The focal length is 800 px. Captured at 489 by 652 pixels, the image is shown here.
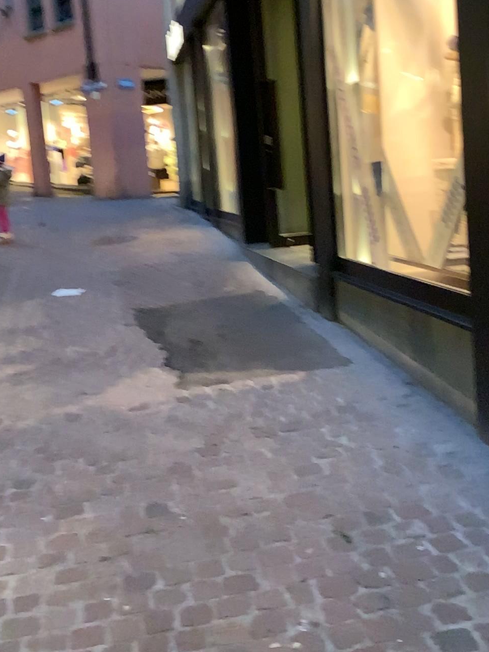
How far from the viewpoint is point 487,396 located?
116 inches

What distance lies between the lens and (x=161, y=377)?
4.34 meters

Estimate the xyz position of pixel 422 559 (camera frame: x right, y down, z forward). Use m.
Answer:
(0.51, 0.67, 2.39)

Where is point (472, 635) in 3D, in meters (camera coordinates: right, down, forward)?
(0.55, 0.75, 2.04)

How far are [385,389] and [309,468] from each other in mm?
985

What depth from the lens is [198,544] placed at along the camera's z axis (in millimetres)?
2604

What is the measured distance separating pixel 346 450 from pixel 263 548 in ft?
2.58

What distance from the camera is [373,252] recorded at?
460cm

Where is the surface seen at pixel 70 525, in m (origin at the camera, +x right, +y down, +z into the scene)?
(-0.60, 0.68, 2.80)

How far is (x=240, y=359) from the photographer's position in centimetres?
448

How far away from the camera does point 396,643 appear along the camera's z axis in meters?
2.03

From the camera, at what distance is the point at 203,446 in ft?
11.1

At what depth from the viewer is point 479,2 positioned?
2.70 m

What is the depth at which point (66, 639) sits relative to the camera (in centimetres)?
217
